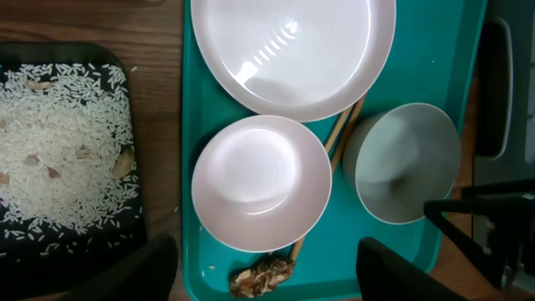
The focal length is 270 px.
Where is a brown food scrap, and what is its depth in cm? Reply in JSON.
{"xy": [121, 168], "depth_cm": 24.0}
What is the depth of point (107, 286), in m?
0.059
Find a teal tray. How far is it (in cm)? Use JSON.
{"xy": [426, 75], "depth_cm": 29.7}
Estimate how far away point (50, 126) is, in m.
0.218
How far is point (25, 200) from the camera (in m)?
0.224
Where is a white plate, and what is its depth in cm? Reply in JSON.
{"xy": [294, 53], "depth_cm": 25.4}
